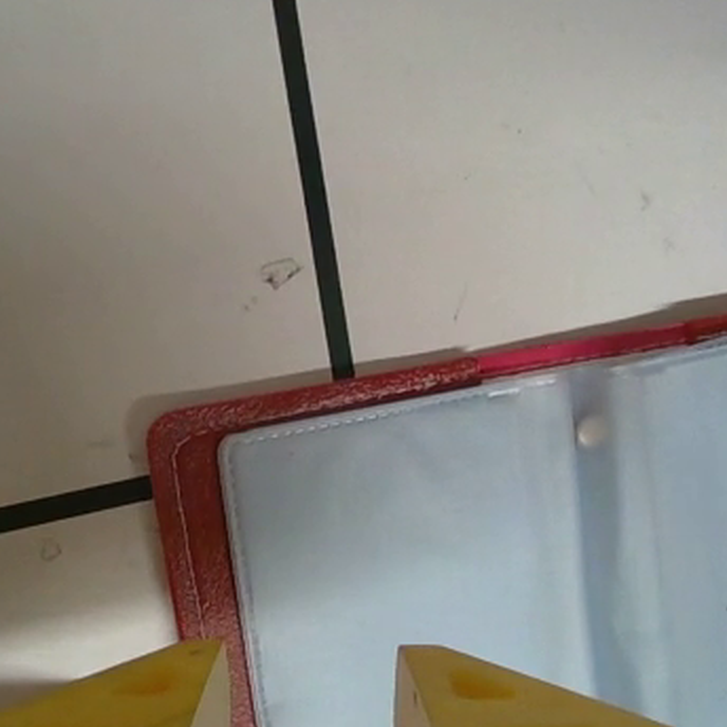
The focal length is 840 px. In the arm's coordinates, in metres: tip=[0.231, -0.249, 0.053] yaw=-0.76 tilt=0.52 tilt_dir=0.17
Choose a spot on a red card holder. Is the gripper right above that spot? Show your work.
Red card holder: pixel (184, 436)
Spot straight below the gripper: (225, 578)
Gap right in the picture ~ -0.006 m
Gap up in the picture ~ 0.023 m
Picture right, in the arm's axes = (cos(yaw), sin(yaw)) = (cos(-0.76), sin(-0.76)) = (0.725, -0.689)
Picture up, in the arm's axes = (-sin(yaw), cos(yaw)) = (0.689, 0.725)
Move = gap right * picture right + gap up * picture up = -0.006 * (0.725, -0.689) + 0.023 * (0.689, 0.725) = (0.011, 0.021) m
Goal = tip + move = (0.231, -0.249) + (0.011, 0.021) = (0.242, -0.228) m
Length of the move = sqrt(0.011**2 + 0.021**2) = 0.024 m
Lined up (within 0.02 m)? 0.024 >= 0.02, so no
